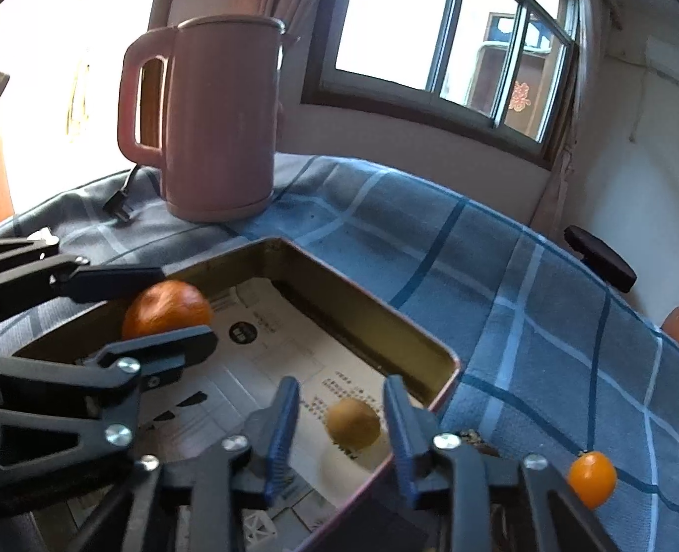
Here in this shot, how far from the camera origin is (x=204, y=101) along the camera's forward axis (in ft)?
0.793

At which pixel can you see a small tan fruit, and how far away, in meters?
[353, 423], 0.126 meters

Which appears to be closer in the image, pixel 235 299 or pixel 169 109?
pixel 235 299

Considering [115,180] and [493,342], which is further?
[115,180]

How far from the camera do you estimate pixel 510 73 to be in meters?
1.227

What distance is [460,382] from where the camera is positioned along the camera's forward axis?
7.32 inches

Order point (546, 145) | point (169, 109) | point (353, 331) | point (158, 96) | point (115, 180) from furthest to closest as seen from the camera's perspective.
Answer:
point (546, 145)
point (158, 96)
point (115, 180)
point (169, 109)
point (353, 331)

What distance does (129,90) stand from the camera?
0.720 ft

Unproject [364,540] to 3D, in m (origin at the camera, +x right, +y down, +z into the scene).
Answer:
(0.011, 0.117, 0.097)

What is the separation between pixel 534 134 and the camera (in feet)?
5.518

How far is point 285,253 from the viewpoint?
206 mm

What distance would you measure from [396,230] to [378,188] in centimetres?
6.3

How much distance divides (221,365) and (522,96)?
7.200ft

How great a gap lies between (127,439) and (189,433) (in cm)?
8.0

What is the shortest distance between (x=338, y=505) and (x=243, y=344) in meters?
0.110

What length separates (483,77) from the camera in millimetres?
1260

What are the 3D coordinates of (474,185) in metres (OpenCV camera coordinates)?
(0.759, -0.528, 1.549)

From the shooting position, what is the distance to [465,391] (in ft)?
0.585
